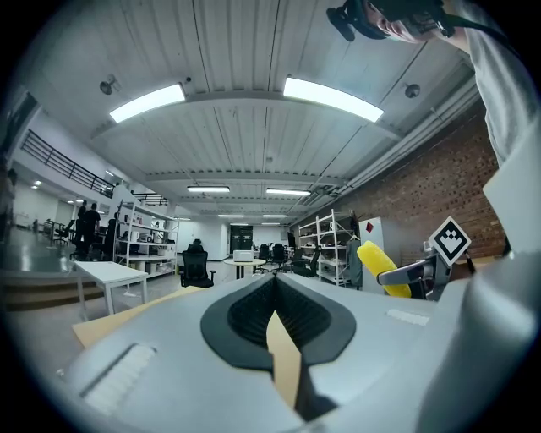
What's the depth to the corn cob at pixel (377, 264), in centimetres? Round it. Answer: 21 centimetres
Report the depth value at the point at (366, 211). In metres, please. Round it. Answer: 2.63 metres
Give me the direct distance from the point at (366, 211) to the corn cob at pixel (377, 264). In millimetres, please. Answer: 3172 millimetres
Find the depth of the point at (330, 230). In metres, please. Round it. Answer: 3.51 metres
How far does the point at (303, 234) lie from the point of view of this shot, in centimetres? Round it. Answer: 523 centimetres
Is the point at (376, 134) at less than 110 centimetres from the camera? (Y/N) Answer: N
